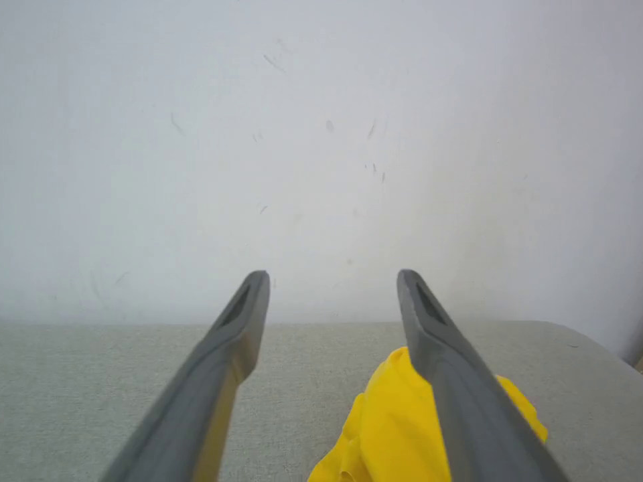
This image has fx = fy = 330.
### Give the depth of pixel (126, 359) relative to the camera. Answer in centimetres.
I'd estimate 35.2 cm.

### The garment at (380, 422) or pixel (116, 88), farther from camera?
That's pixel (116, 88).

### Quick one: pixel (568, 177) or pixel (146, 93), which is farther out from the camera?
My answer is pixel (568, 177).

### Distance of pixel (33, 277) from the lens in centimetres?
48.3 cm, roughly.

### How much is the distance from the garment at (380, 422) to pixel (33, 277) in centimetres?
roughly 52.0 cm

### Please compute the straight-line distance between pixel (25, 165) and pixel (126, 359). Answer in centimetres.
About 28.3 cm apart.

